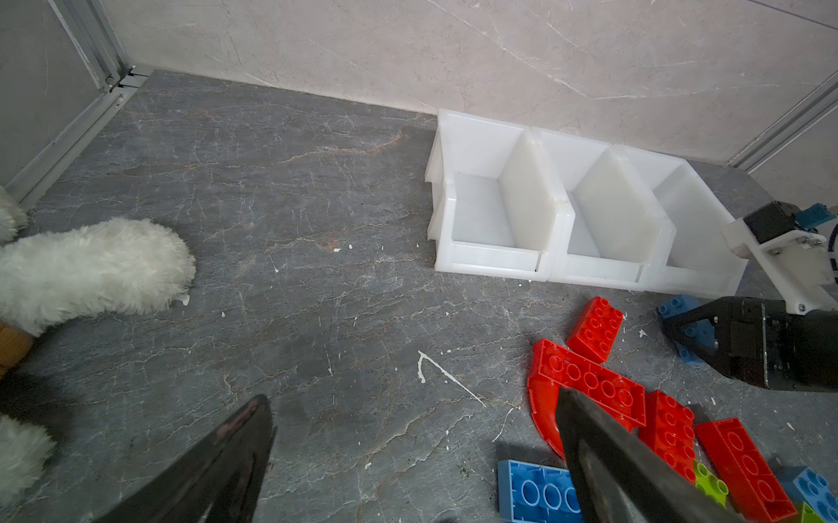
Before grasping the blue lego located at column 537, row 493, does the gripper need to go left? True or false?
False

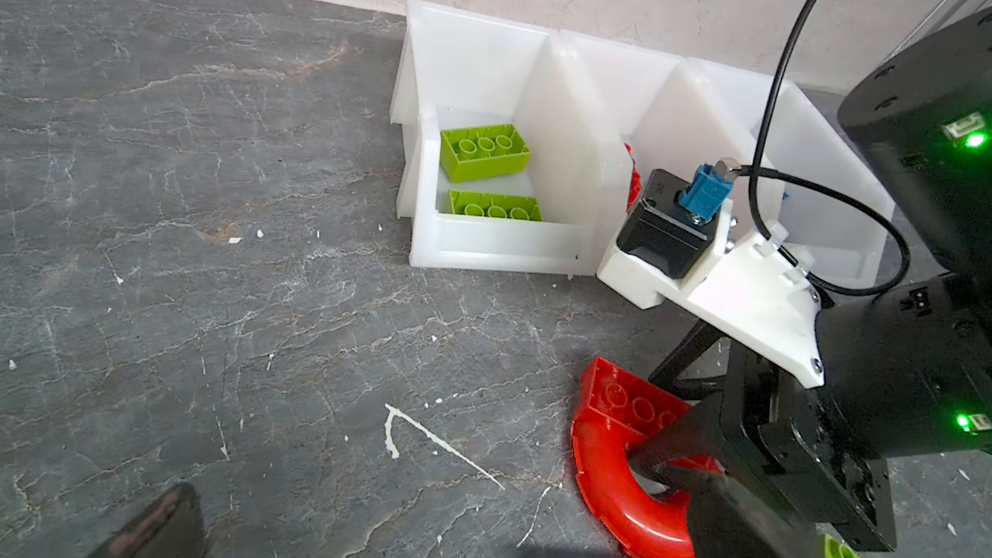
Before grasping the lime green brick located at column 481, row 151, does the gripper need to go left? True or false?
False

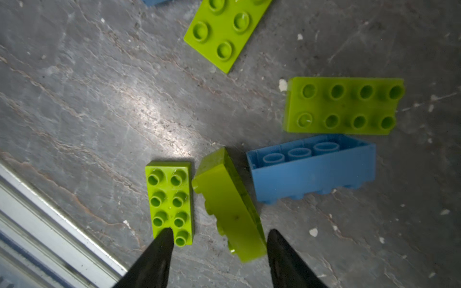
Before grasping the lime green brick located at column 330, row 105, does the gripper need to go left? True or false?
False

